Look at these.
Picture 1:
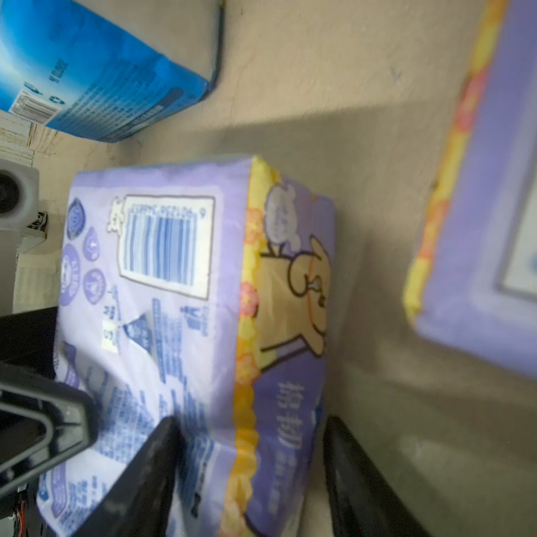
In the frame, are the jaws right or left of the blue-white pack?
Right.
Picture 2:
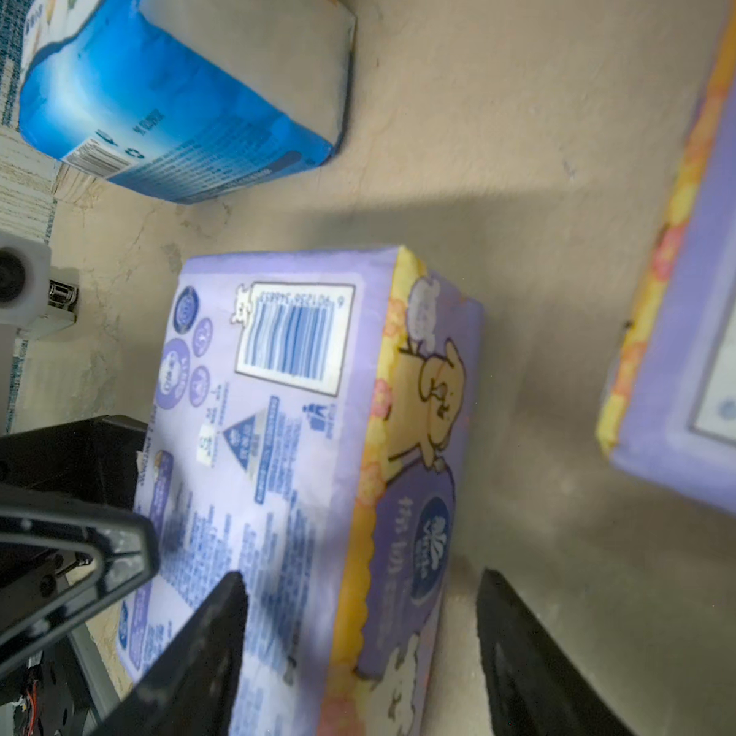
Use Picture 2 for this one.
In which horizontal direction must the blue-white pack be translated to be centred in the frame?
Right.
